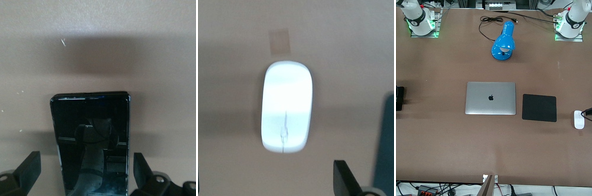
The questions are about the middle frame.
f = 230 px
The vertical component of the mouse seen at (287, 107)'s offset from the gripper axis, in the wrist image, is 0.017 m up.
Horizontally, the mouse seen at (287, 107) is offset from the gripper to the right.
